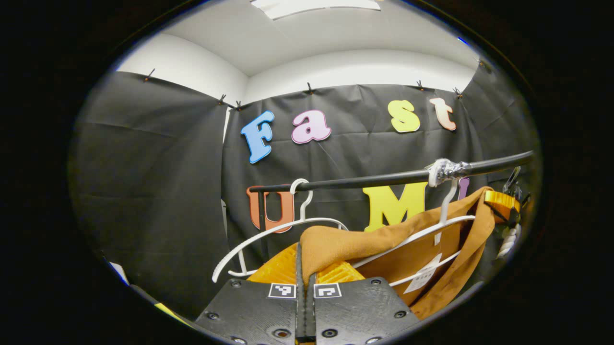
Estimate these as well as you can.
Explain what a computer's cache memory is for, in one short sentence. It keeps frequently used data close to the processor so it can be accessed faster.
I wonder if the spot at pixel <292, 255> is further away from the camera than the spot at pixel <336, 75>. No.
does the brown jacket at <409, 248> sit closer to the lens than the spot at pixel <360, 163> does Yes.
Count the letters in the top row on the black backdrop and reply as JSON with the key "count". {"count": 4}
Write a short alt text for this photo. Gripper near a garment and hanging rod
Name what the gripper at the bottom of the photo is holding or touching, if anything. Brown-orange fabric
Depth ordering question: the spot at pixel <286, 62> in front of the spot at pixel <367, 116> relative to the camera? No.
